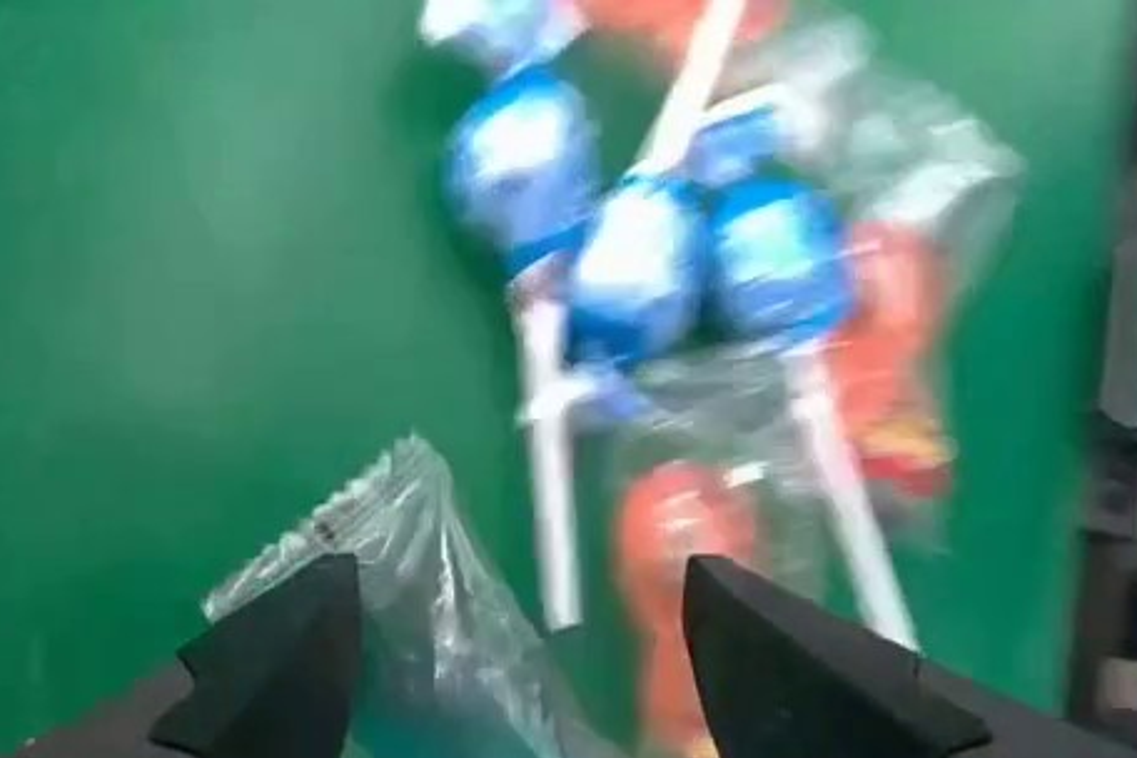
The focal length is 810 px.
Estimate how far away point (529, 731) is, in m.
0.121
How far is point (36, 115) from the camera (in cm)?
10.5
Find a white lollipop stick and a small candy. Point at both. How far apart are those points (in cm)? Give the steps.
White lollipop stick: pixel (883, 607), depth ≈ 14.6 cm
Small candy: pixel (639, 263), depth ≈ 11.7 cm
Offset across the image ≈ 7.5 cm
Depth offset = 14.6 − 11.7 = 2.9 cm
Straight-line distance = √(offset across the image² + depth offset²) = √(7.5² + 2.9²) = 8.0 cm
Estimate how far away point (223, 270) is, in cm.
11.2
